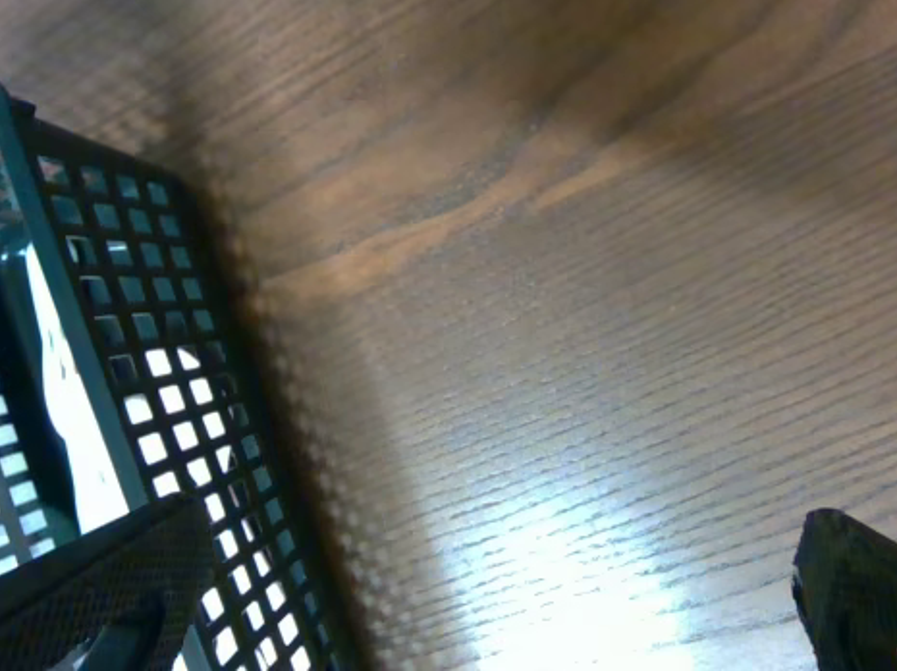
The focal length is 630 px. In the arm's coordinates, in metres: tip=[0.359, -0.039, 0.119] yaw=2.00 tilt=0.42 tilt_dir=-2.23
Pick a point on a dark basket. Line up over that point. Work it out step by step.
Dark basket: at (130, 253)
Where the gripper would land: (576, 398)
Error right in the picture: about -0.137 m
Error up in the picture: about 0.049 m
Picture right, in the arm's axes = (cos(yaw), sin(yaw)) = (cos(2.00), sin(2.00)) = (-0.416, 0.909)
Picture up, in the arm's axes = (-sin(yaw), cos(yaw)) = (-0.909, -0.416)
Move = error right * picture right + error up * picture up = -0.137 * (-0.416, 0.909) + 0.049 * (-0.909, -0.416) = (0.012, -0.145) m
New position = tip + move = (0.359, -0.039) + (0.012, -0.145) = (0.371, -0.184) m
Distance to move = sqrt(0.012^2 + (-0.145)^2) = 0.145 m
Lined up to begin with (within 0.02 m)? 0.145 >= 0.02, so no
